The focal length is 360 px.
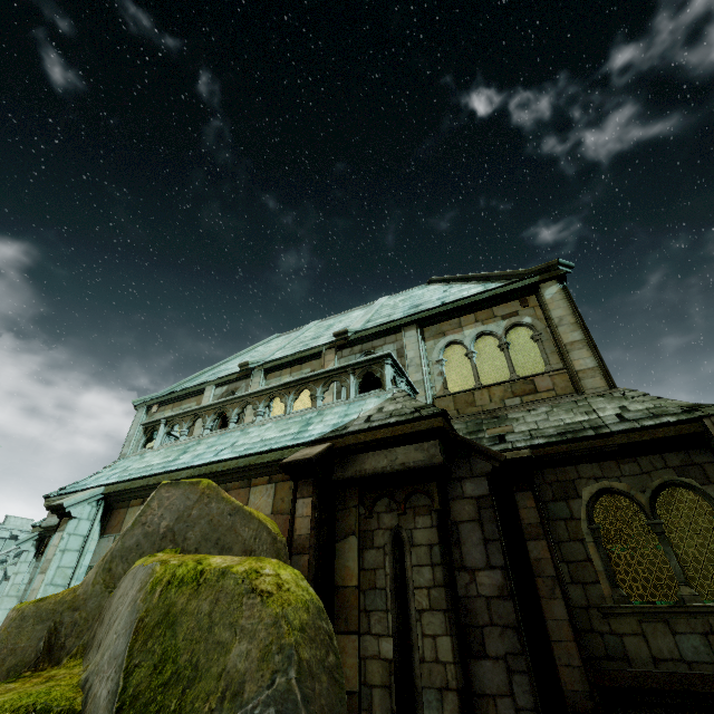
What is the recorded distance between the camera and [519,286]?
10.9 metres

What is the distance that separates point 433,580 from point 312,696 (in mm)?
3340

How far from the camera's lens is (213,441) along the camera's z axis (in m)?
9.76

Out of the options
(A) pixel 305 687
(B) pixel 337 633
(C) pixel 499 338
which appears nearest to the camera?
(A) pixel 305 687

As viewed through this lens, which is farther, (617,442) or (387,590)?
(617,442)

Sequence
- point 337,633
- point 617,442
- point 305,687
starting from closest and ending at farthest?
point 305,687
point 337,633
point 617,442

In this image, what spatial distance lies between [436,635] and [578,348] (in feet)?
24.5

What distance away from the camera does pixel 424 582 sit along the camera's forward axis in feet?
17.6

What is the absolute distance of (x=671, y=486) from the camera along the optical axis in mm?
6359

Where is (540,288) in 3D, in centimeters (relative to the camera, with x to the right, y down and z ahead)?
(550, -206, 1070)

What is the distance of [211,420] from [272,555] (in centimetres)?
679

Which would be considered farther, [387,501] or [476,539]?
[387,501]

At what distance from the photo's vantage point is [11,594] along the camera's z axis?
12.4 meters

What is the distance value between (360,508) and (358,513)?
108 mm

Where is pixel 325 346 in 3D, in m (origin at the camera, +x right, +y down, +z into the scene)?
(-1.21, -0.40, 13.55)

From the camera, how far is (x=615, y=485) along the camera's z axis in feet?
21.9

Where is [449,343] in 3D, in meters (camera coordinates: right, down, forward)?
(2.92, -0.44, 11.31)

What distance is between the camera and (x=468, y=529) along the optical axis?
580 centimetres

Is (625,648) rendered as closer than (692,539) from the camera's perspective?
Yes

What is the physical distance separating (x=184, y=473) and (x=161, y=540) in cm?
385

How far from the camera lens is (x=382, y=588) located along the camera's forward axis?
5.57 metres

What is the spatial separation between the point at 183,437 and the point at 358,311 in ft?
35.6

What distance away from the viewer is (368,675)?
507 cm
